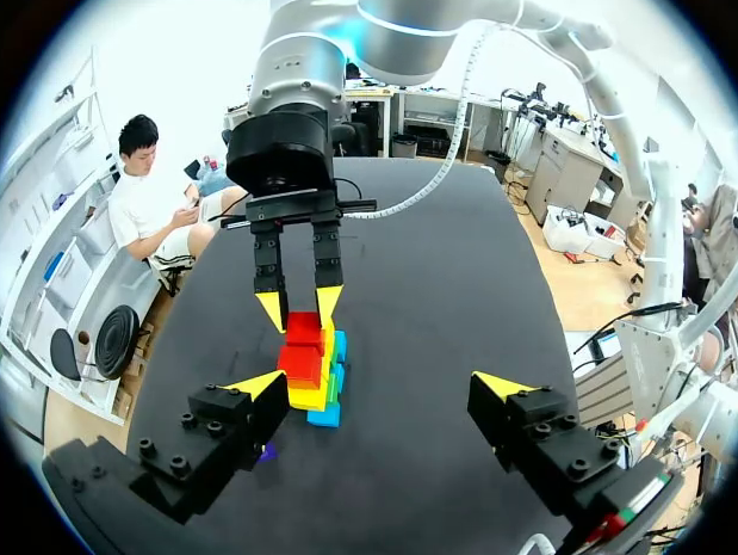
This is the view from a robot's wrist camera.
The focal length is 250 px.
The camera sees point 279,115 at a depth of 0.120 m.
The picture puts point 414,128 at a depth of 2.448 m.
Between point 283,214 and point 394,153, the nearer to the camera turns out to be point 283,214.
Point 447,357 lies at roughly 0.305 m from the camera.
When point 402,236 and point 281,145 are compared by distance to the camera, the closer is point 281,145.
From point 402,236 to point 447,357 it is 0.237 m.
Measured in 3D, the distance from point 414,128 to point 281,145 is 2.884 m.
